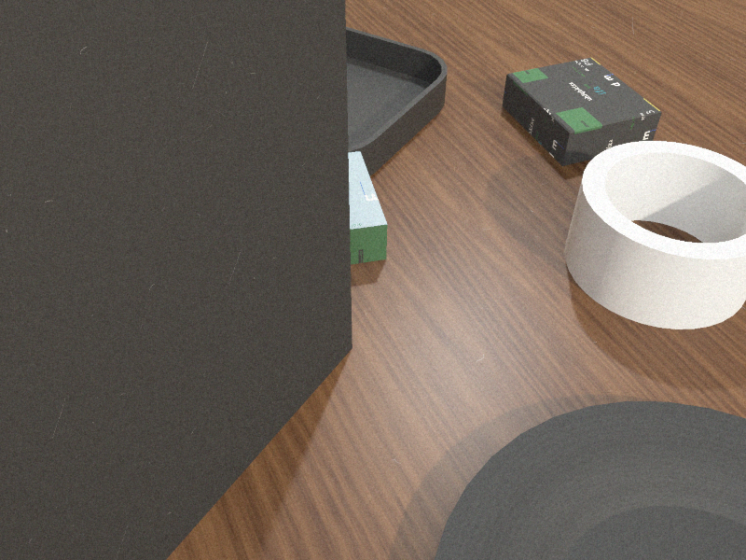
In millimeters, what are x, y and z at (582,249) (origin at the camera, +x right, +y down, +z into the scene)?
(109, -16, 376)

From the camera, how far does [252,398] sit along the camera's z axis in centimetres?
28.5

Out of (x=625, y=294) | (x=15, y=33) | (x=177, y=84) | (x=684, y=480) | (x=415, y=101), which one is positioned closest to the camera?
(x=15, y=33)

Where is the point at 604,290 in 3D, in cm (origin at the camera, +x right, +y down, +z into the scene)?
(11.9, 0.6, 37.0)

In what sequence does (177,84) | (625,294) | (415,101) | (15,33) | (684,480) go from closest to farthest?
(15,33), (177,84), (684,480), (625,294), (415,101)

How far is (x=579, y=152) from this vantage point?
18.23 inches

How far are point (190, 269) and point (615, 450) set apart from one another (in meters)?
0.19

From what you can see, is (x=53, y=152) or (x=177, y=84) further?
(x=177, y=84)

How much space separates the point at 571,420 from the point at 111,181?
0.21 meters

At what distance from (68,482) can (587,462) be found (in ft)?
0.65

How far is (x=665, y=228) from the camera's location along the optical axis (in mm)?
422

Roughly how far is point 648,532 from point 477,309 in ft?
0.44

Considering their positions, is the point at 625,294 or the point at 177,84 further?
the point at 625,294

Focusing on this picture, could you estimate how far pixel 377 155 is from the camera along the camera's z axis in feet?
1.49

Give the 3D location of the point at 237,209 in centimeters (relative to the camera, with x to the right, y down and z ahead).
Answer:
(-4.3, -2.2, 22.8)

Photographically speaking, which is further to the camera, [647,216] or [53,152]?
[647,216]

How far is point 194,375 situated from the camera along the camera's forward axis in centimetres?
24.4

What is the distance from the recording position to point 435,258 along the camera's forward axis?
1.320ft

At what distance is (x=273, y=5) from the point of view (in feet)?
0.67

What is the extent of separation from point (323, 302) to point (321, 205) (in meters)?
0.05

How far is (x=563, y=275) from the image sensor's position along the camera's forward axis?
0.39 meters

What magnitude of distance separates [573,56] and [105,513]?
495mm

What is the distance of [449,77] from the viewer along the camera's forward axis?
551 millimetres
